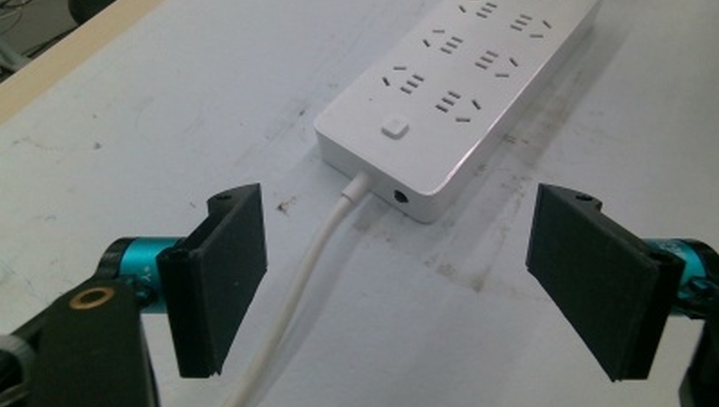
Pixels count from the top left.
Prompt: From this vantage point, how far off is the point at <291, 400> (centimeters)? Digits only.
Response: 17.8

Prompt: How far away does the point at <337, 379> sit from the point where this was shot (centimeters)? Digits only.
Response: 18.0

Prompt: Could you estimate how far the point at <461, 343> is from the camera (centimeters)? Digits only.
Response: 18.3

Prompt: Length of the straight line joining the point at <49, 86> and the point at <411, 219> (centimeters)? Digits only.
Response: 33.7

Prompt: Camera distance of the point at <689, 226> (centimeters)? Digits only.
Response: 19.9

